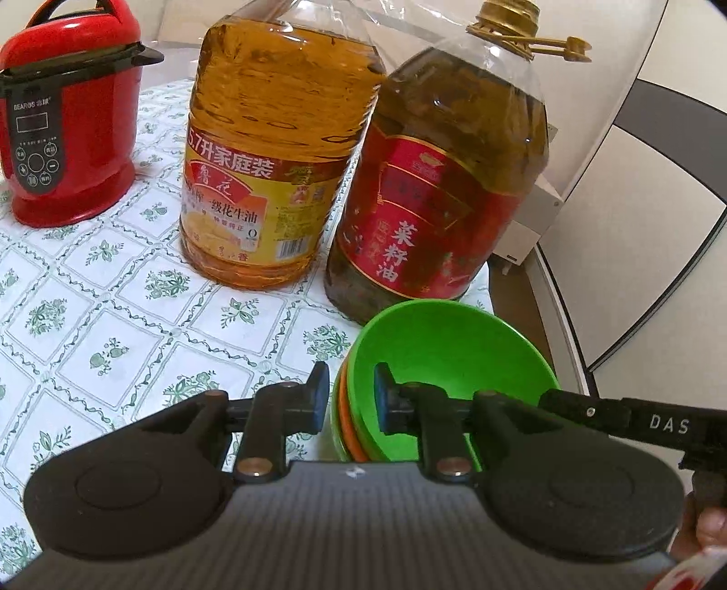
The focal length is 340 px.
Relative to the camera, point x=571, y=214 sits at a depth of 141 cm.
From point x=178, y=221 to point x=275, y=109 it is 22 cm.
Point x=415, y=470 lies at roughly 6 cm from the camera.
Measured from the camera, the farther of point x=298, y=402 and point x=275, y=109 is point x=275, y=109.
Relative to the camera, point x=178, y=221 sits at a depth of 37 cm.
